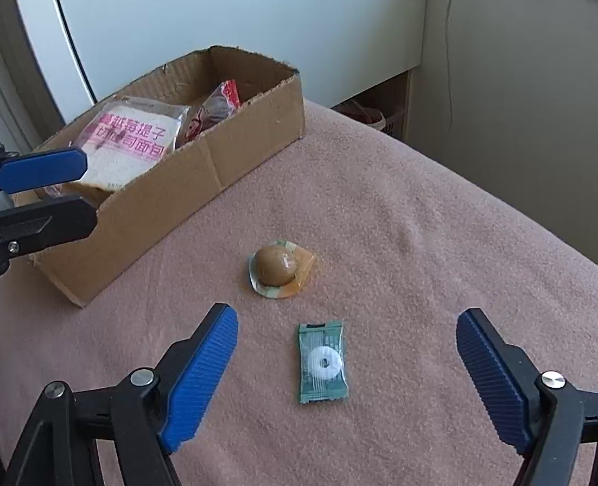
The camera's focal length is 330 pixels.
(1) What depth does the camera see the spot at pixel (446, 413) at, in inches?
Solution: 5.7 inches.
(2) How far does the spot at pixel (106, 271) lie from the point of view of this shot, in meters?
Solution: 0.213 meters.
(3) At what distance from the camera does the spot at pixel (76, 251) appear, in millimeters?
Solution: 183 millimeters.
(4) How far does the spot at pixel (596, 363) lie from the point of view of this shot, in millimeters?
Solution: 133 millimeters.
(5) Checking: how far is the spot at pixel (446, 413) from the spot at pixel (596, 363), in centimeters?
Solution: 10.5 centimeters.
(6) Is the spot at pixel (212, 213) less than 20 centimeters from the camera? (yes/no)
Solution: No.
